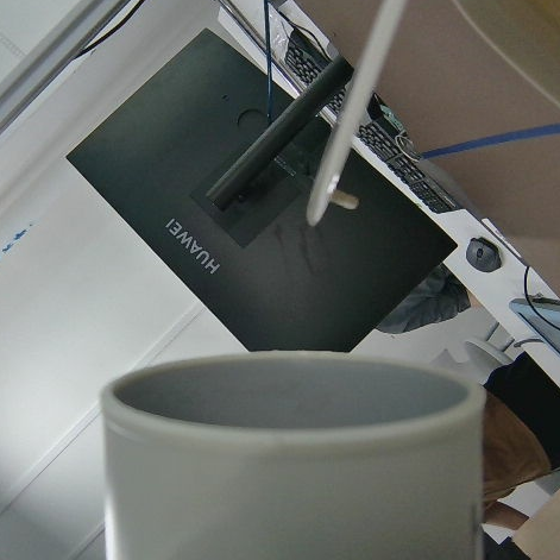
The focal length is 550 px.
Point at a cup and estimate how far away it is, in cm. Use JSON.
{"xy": [260, 455], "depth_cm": 8.7}
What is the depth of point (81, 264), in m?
2.562
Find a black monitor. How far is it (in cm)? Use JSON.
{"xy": [290, 285], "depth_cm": 78.1}
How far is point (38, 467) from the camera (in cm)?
261.6
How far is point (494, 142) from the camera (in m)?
0.544
